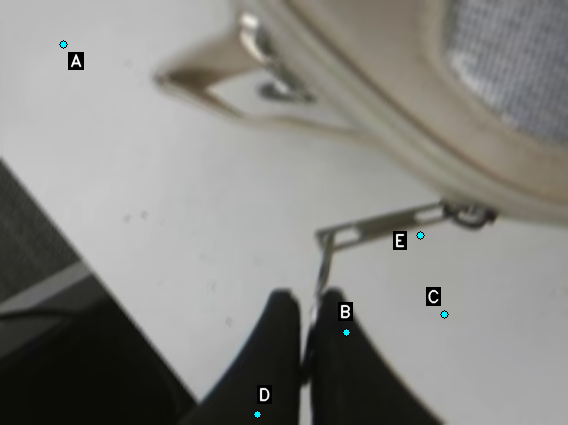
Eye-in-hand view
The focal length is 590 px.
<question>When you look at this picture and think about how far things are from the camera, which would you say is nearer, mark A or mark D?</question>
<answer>mark D</answer>
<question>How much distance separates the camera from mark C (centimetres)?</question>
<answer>about 24.4 centimetres</answer>
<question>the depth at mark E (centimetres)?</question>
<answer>about 24.7 centimetres</answer>
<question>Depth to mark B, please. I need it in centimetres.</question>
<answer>about 9.8 centimetres</answer>
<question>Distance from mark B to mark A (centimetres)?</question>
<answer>about 25.5 centimetres</answer>
